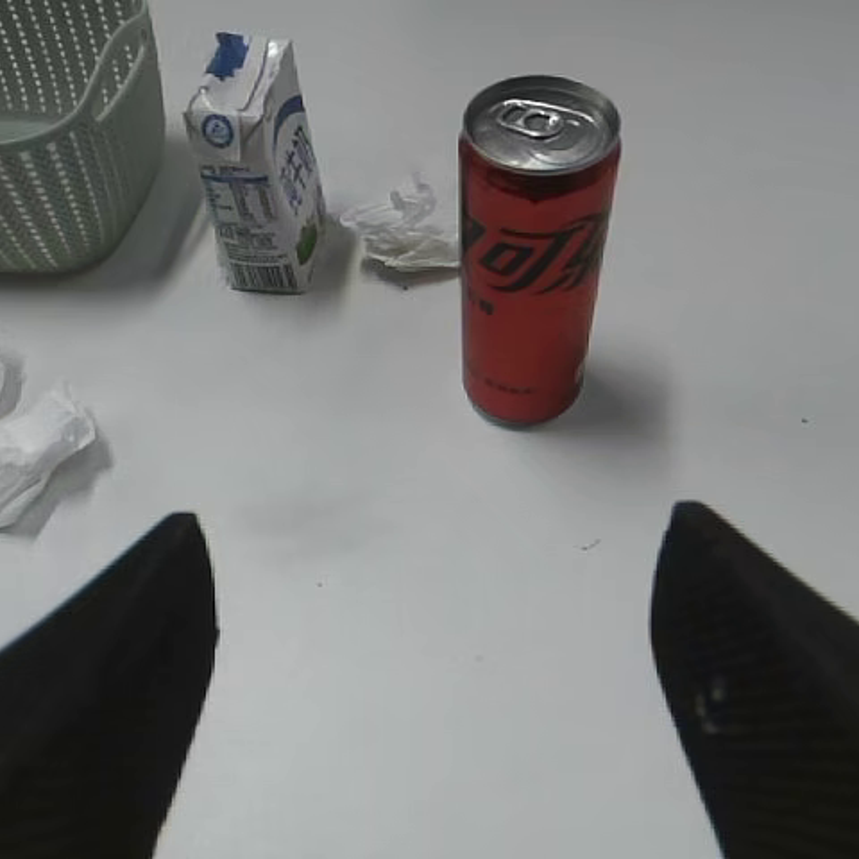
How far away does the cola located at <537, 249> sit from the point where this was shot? Its depth is about 31.3 cm.
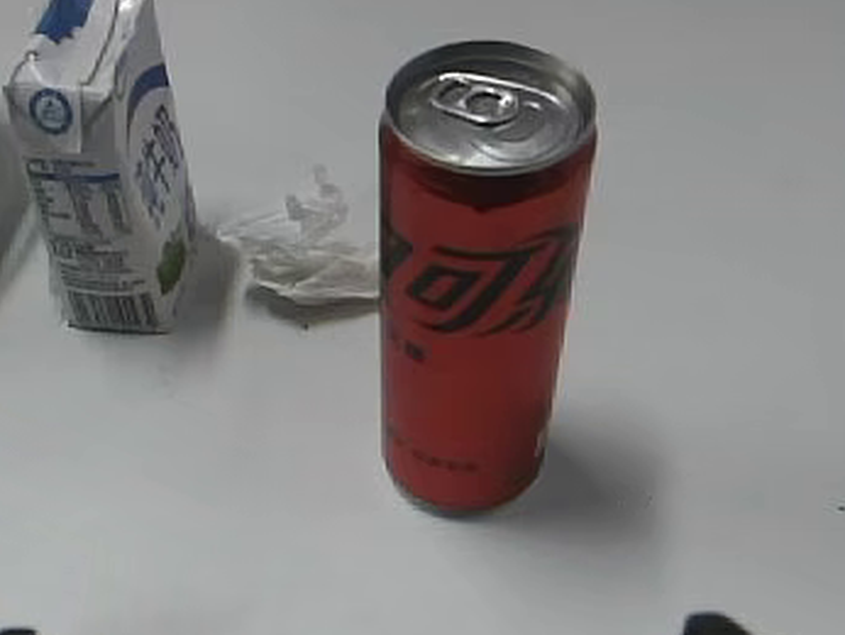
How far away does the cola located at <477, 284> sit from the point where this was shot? Its depth is about 31.8 cm.
